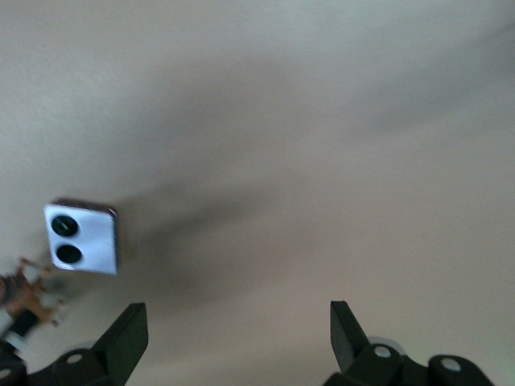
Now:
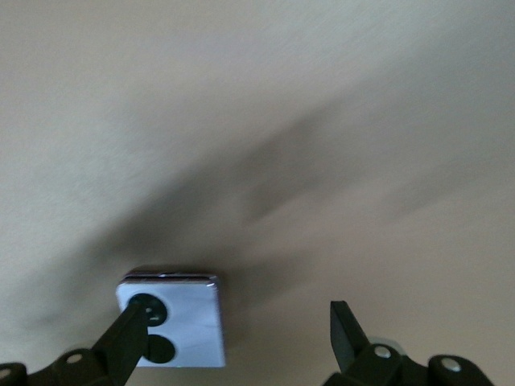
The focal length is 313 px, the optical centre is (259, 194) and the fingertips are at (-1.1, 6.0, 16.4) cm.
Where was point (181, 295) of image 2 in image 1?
[89, 219]
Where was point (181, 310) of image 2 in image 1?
[88, 230]
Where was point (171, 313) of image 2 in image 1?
[81, 231]
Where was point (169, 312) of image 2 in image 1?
[80, 230]
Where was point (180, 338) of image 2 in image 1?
[86, 249]
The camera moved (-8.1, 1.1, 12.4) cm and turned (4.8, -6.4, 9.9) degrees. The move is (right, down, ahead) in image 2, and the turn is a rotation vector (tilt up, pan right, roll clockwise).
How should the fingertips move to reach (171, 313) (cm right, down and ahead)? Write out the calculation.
Match in image 1: (81, 231)
Lens distortion: small, but the point shifts too little to triangulate reliably
Depth by eye ~ 23.4 cm
Right of the camera = (x - centre x) * depth / focal length = (171 - 259) * 23.4 / 313 = -6.6 cm
Down from the camera = (y - centre y) * depth / focal length = (313 - 194) * 23.4 / 313 = 8.9 cm
From the fingertips = (right, down, depth) - fingertips = (-6.6, 8.9, 23.4) - (-1.1, 6.0, 16.4) = (-5.5, 2.9, 7.0) cm
Between the fingers? no
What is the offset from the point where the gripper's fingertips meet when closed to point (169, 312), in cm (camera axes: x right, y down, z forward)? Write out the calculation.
Match in image 1: (80, 230)
Lens distortion: small, but the point shifts too little to triangulate reliably
Depth by eye ~ 23.4 cm
Right of the camera = (x - centre x) * depth / focal length = (169 - 259) * 23.4 / 313 = -6.7 cm
Down from the camera = (y - centre y) * depth / focal length = (312 - 194) * 23.4 / 313 = 8.8 cm
From the fingertips = (right, down, depth) - fingertips = (-6.7, 8.8, 23.4) - (-1.1, 6.0, 16.4) = (-5.6, 2.8, 7.0) cm
Between the fingers? no
